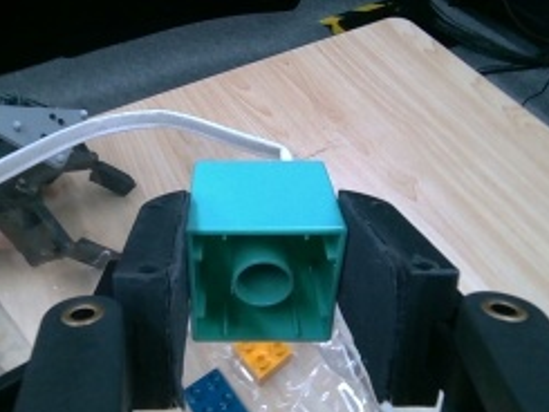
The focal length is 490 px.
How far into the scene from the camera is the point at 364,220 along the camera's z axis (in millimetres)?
92

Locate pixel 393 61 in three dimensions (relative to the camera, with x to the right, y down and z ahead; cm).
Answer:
(13.9, -17.2, 59.1)

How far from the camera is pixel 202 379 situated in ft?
1.15

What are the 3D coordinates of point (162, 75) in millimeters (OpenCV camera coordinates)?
(-331, -387, 1400)

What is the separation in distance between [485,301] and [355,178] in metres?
0.41

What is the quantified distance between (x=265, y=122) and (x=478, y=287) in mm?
257

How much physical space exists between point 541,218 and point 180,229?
1.487 feet

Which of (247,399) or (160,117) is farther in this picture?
(247,399)

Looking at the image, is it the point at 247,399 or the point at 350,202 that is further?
the point at 247,399

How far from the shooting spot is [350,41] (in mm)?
613

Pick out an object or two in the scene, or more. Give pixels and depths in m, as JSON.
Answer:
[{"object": "teal brick", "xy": [263, 247], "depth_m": 0.099}]

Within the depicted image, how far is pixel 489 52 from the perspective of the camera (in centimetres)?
165.4

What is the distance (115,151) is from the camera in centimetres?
48.8

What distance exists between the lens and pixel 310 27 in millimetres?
1561

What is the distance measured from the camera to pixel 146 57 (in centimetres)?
144.2

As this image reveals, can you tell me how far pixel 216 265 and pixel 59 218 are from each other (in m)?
0.38

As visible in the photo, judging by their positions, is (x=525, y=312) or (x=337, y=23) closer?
(x=525, y=312)

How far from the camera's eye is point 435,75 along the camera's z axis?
1.896 feet
